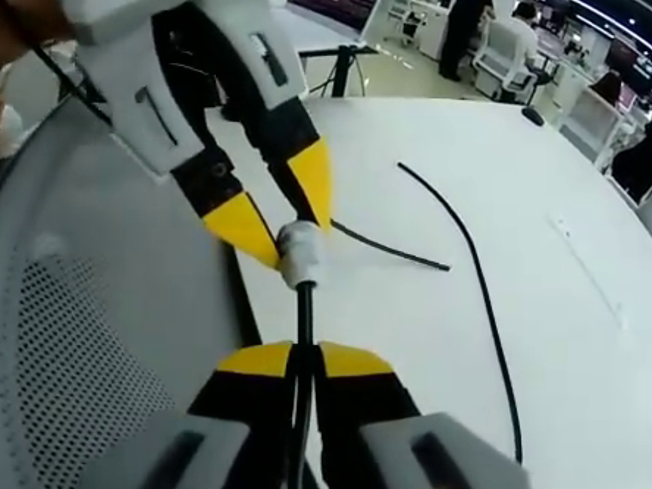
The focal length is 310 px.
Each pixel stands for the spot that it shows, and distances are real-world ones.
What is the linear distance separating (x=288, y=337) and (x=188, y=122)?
242 millimetres

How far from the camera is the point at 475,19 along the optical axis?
2531mm

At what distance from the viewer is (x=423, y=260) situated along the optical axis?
0.391 m

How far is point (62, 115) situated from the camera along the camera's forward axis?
0.142 m

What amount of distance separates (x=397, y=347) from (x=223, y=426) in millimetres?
285

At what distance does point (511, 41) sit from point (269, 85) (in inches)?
116.81

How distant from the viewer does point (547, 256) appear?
443 mm

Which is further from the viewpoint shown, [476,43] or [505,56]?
[476,43]

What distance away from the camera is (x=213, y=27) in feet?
0.309

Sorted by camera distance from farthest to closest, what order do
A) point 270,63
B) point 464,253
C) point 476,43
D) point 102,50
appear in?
point 476,43, point 464,253, point 270,63, point 102,50

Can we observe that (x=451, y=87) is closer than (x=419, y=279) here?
No

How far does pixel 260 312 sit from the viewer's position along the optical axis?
0.315 meters

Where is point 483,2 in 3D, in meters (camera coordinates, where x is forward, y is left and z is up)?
(2.308, -1.830, 2.595)

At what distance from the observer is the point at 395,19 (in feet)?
12.703

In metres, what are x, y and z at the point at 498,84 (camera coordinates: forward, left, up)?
(2.544, -1.836, 1.595)

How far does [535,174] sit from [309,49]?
0.590 m

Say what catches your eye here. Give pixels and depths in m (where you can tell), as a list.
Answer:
- pale cable gland [298,251]
- white table [545,292]: 0.393 m
- black cable [304,320]

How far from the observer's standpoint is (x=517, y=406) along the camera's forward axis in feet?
0.921
